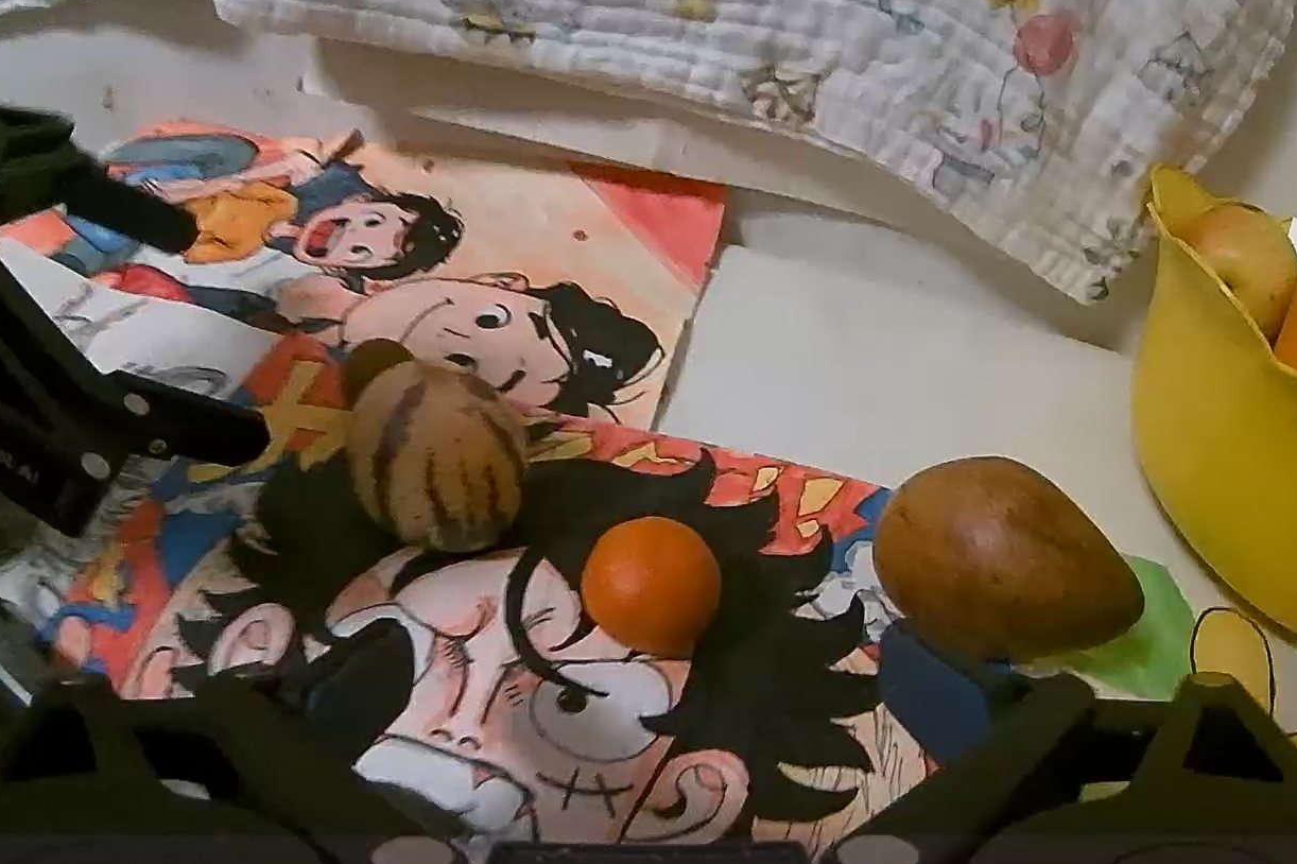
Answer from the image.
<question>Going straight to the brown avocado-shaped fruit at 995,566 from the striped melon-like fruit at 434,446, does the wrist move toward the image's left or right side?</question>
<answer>right</answer>
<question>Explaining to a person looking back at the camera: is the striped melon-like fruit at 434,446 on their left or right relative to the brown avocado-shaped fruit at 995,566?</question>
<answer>right</answer>
